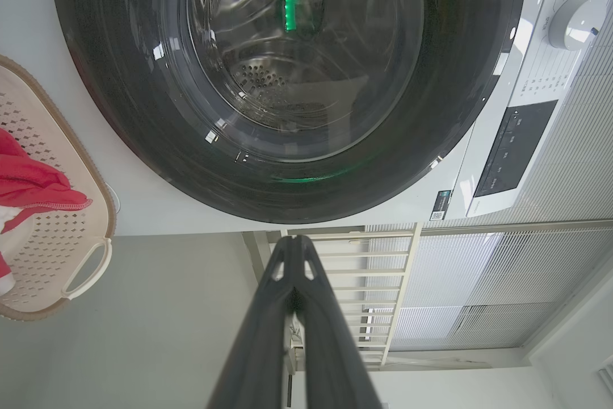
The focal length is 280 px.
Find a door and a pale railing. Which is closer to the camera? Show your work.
Door: pixel (129, 142), depth ~ 35.3 cm
Pale railing: pixel (402, 283), depth ~ 173.6 cm
Compare the depths: 35.3 < 173.6
Closer: door
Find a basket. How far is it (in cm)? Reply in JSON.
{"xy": [95, 188], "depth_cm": 42.4}
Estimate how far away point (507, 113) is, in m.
0.362
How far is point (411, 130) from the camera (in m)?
0.342
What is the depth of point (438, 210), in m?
0.463
